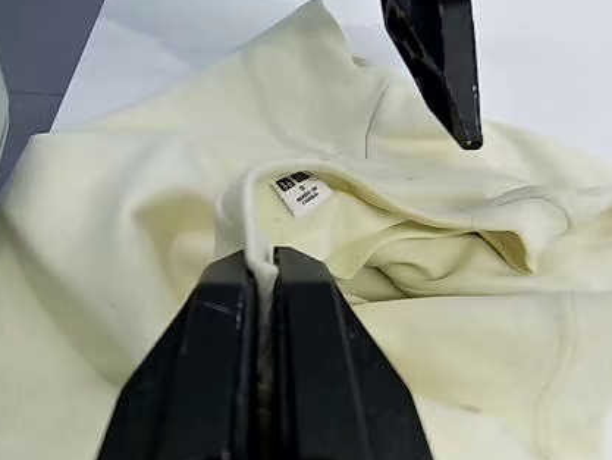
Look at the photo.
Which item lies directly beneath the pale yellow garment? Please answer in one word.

Table

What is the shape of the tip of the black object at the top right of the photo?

Tapered and narrow

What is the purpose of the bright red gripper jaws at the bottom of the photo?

The gripper jaws are black rather than red, and they are holding the edge of the fabric.

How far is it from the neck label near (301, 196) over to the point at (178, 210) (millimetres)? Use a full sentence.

The point at (178, 210) lies at a distance from the neck label near (301, 196) of about 41 millimetres.

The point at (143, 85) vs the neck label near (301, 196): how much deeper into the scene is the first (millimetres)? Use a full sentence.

Behind the neck label near (301, 196), at a greater camera distance, sits the point at (143, 85), by 61 millimetres.

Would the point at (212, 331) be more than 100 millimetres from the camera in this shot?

no

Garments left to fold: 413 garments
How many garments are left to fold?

There are 413 garments left to fold.

